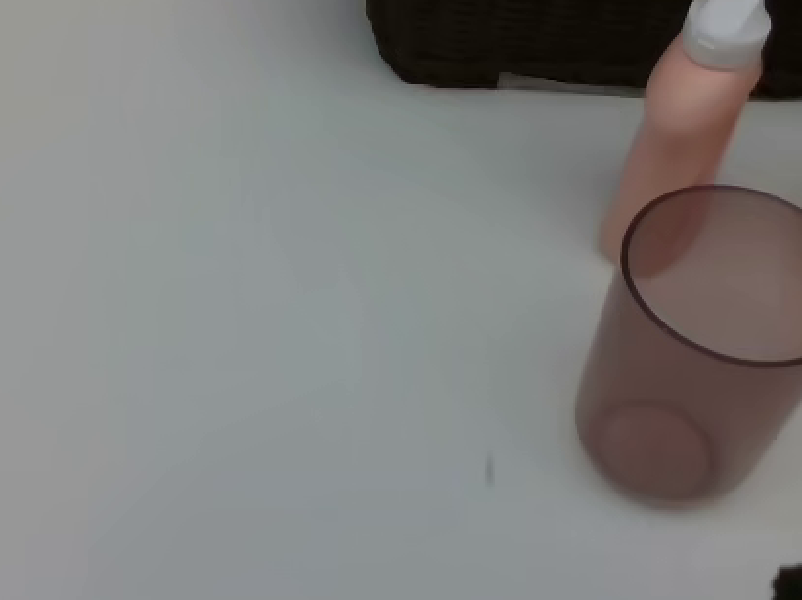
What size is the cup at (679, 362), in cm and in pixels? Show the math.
True size ≈ 10.8 cm
Endpoints: (601, 470), (793, 206)
Apparent size = sqrt((793 - 601)^2 + (470 - 206)^2) = 326 px
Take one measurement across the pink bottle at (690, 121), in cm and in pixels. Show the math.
True size ≈ 3.2 cm
Endpoints: (644, 100), (728, 138)
Apparent size = sqrt((728 - 644)^2 + (138 - 100)^2) = 92 px
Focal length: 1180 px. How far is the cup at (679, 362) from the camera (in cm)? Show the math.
Depth = focal length * true size / apparent size = 1180 * 10.8 / 326 = 39.1 cm
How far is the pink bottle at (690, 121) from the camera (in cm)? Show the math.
Depth = focal length * true size / apparent size = 1180 * 3.2 / 92 = 41.0 cm
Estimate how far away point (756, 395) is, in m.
0.338
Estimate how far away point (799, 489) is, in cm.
41.9
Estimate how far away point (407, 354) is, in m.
0.443
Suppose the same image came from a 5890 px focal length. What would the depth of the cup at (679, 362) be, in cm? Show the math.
Depth = focal length * true size / apparent size = 5890 * 10.8 / 326 = 195.1 cm
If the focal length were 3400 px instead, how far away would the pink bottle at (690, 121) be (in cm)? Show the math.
Depth = focal length * true size / apparent size = 3400 * 3.2 / 92 = 118.3 cm
